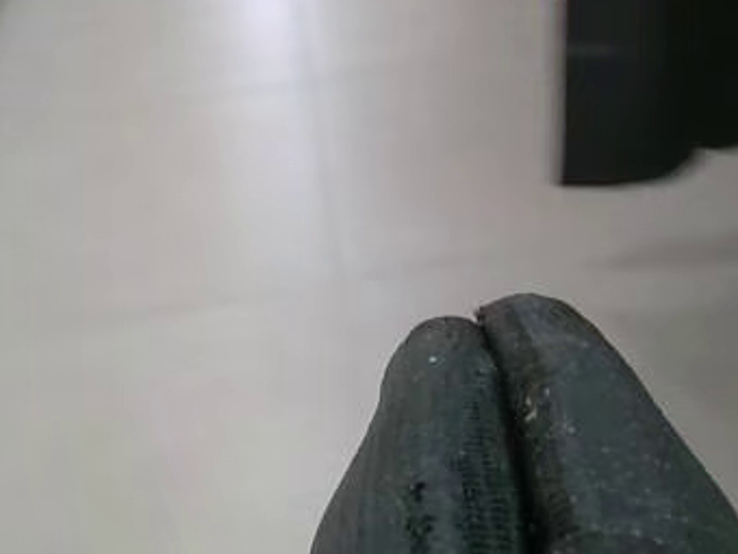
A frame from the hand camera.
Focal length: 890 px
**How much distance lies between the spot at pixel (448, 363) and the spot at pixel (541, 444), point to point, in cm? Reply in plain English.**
A straight line from the spot at pixel (448, 363) to the spot at pixel (541, 444) would be 1.3 centimetres long.

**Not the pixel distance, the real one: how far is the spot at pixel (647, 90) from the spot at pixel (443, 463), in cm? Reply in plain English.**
The actual distance between the spot at pixel (647, 90) and the spot at pixel (443, 463) is close to 90.5 centimetres.

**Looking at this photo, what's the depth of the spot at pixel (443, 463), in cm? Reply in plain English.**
The spot at pixel (443, 463) is at a depth of 6.9 centimetres.

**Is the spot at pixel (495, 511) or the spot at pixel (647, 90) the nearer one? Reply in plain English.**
Between the spot at pixel (495, 511) and the spot at pixel (647, 90), the one that comes first in depth is the spot at pixel (495, 511).

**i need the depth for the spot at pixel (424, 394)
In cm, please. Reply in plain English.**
The z-distance from the camera to the spot at pixel (424, 394) is 7.6 centimetres.

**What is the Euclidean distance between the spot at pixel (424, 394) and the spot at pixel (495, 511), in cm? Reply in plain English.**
From the spot at pixel (424, 394) to the spot at pixel (495, 511) it is 1.4 centimetres.

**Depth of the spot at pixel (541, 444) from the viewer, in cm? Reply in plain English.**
Seen from the camera, the spot at pixel (541, 444) lies at a depth of 7.1 centimetres.

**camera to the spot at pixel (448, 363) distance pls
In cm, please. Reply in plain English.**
From where the picture was taken, the spot at pixel (448, 363) is about 8.0 centimetres away.

